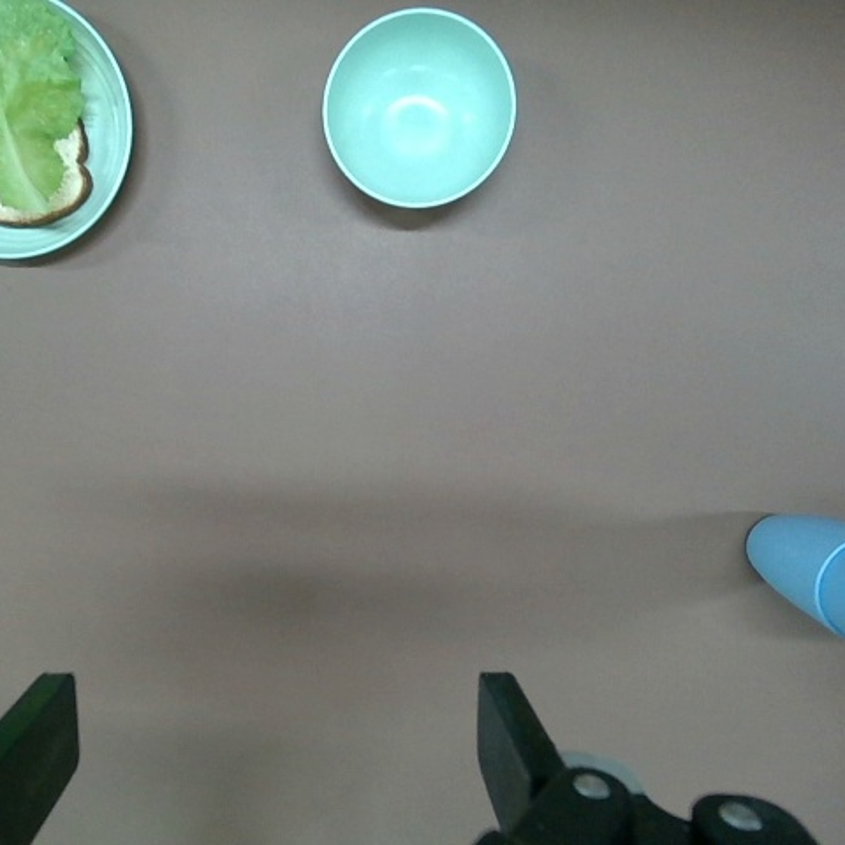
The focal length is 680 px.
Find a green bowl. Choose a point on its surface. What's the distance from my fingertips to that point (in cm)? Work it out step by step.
Where the fingertips would meet: at (279, 688), depth: about 16.4 cm
Green bowl: at (419, 92), depth: about 51.6 cm
Forward = object depth - fingertip depth = 51.6 - 16.4 = 35.2 cm
Right of the fingertips: about 8.4 cm
Down from the fingertips: about -31.9 cm
Straight-line distance = sqrt(forward^2 + right^2 + down^2) = sqrt(35.2^2 + 8.4^2 + (-31.9)^2) = 48.2 cm
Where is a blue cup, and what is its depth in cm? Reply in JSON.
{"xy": [819, 562], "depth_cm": 47.3}
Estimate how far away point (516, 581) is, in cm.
57.4
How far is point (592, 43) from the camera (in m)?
0.517
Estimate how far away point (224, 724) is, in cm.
60.1
